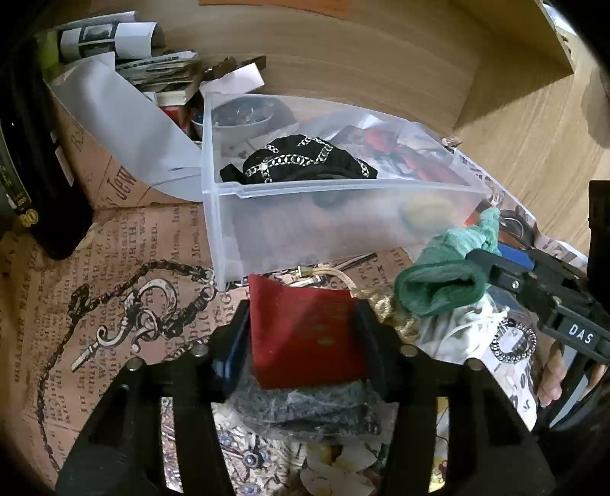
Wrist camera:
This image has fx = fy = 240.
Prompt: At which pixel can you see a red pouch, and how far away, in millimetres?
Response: <305, 328>, 105 millimeters

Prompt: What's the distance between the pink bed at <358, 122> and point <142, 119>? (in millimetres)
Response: no pink bed in view

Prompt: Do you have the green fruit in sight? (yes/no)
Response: no

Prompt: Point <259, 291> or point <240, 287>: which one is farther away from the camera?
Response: point <240, 287>

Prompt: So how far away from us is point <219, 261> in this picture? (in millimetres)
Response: 119

